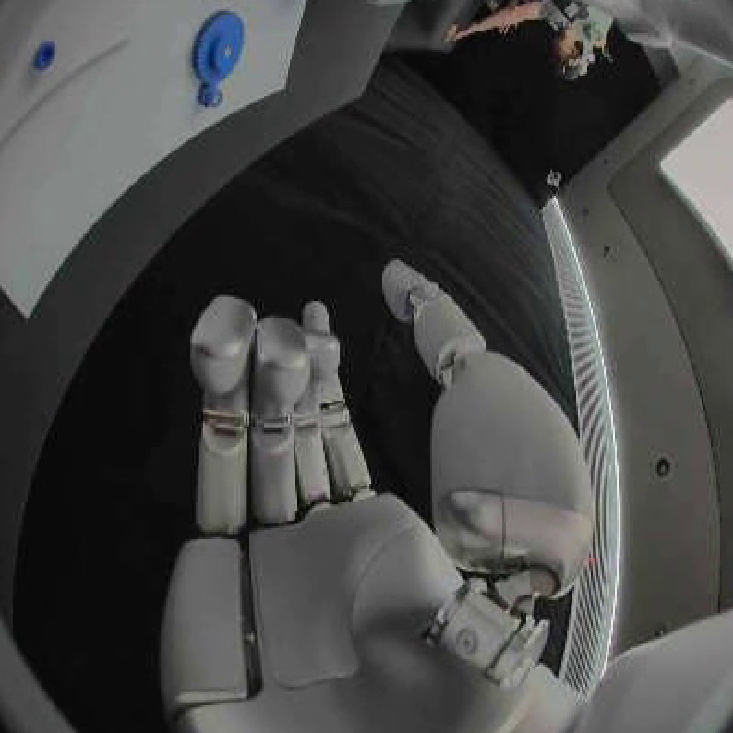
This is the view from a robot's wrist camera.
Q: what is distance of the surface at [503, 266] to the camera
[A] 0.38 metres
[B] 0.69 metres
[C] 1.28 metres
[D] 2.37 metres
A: C
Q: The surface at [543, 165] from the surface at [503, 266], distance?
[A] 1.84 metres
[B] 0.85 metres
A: A
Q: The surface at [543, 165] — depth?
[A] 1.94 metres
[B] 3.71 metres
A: A
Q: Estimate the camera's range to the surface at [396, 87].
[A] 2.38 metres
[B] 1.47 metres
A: B
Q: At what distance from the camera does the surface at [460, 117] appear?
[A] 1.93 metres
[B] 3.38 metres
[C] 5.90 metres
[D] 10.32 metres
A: A
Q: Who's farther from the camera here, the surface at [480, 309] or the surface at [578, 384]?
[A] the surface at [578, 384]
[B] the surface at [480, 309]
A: A
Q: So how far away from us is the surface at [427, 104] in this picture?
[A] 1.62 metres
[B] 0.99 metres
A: A
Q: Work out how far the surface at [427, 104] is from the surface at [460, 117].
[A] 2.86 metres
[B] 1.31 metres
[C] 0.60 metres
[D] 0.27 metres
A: C
